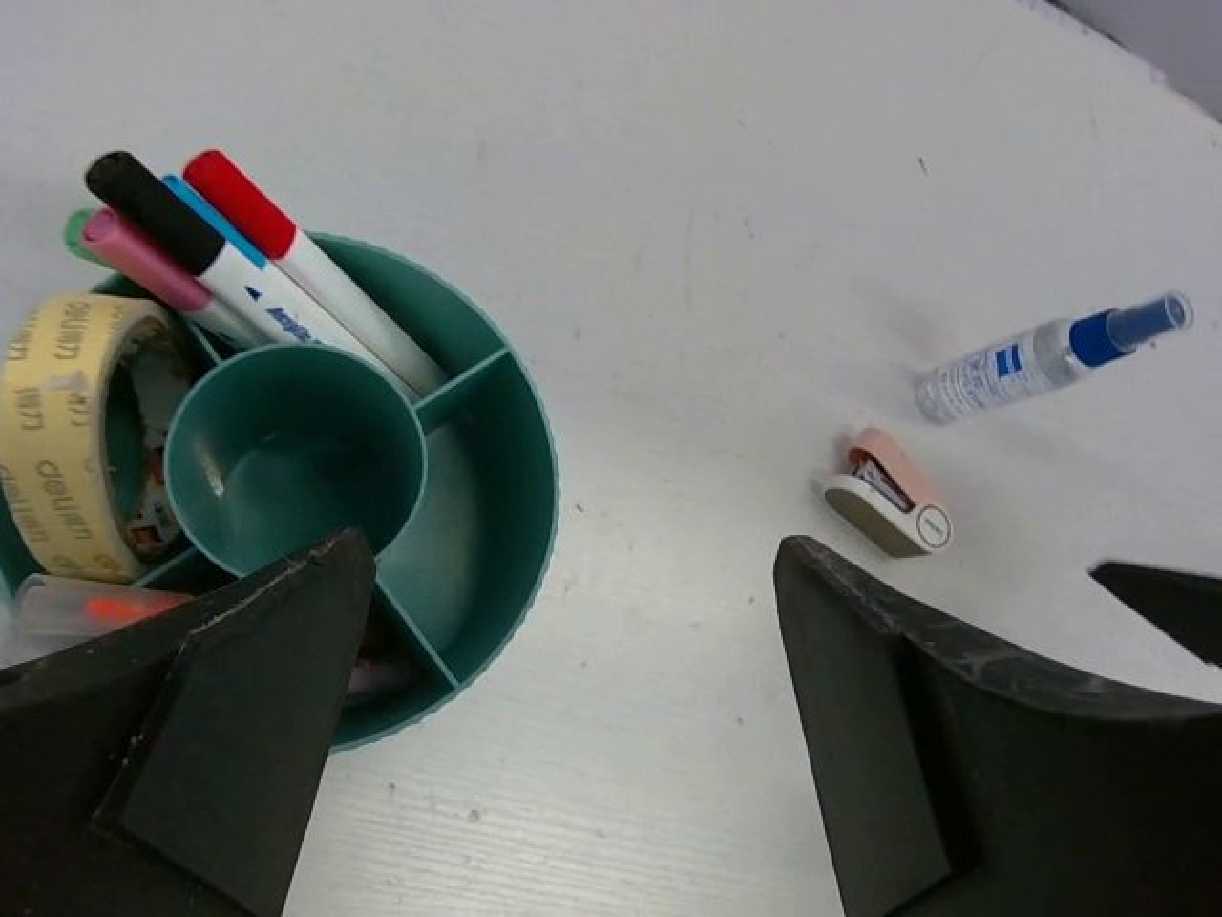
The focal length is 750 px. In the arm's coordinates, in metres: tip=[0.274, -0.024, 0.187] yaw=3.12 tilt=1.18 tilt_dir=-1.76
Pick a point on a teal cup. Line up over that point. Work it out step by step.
Teal cup: pixel (294, 444)
Where the gripper would land: (434, 604)
Error right in the image ≈ -0.057 m
Error up in the image ≈ 0.055 m
Image right, in the arm's axes = (cos(yaw), sin(yaw)) = (cos(3.12), sin(3.12)) = (-1.000, 0.022)
Image up, in the arm's axes = (-sin(yaw), cos(yaw)) = (-0.022, -1.000)
Move = error right * image right + error up * image up = -0.057 * (-1.000, 0.022) + 0.055 * (-0.022, -1.000) = (0.056, -0.056) m
Target = tip + move = (0.274, -0.024) + (0.056, -0.056) = (0.330, -0.080) m
Distance to move = sqrt(0.056^2 + (-0.056)^2) = 0.079 m
Lined up already (within 0.02 m)? 0.079 >= 0.02, so no
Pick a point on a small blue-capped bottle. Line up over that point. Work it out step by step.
Small blue-capped bottle: pixel (1041, 362)
Where the gripper would land: (434, 604)
Error right in the image ≈ 0.259 m
Error up in the image ≈ 0.114 m
Image right, in the arm's axes = (cos(yaw), sin(yaw)) = (cos(3.12), sin(3.12)) = (-1.000, 0.022)
Image up, in the arm's axes = (-sin(yaw), cos(yaw)) = (-0.022, -1.000)
Move = error right * image right + error up * image up = 0.259 * (-1.000, 0.022) + 0.114 * (-0.022, -1.000) = (-0.262, -0.108) m
Target = tip + move = (0.274, -0.024) + (-0.262, -0.108) = (0.012, -0.132) m
Distance to move = sqrt((-0.262)^2 + (-0.108)^2) = 0.283 m
Lined up already (within 0.02 m)? 0.283 >= 0.02, so no
